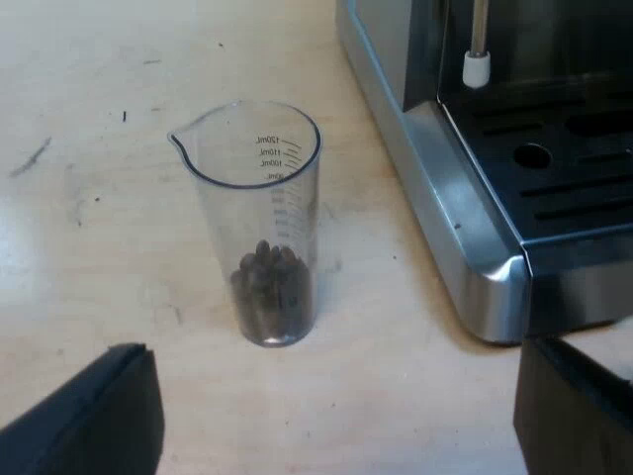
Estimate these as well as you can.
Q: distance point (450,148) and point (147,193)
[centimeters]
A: 18.7
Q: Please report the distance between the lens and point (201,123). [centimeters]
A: 23.7
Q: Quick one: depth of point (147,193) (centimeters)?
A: 37.4
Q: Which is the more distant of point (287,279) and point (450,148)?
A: point (450,148)
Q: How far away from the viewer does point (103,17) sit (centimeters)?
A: 51.8
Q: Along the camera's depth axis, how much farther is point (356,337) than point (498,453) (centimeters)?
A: 4.1
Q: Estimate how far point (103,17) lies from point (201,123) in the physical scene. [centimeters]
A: 34.8
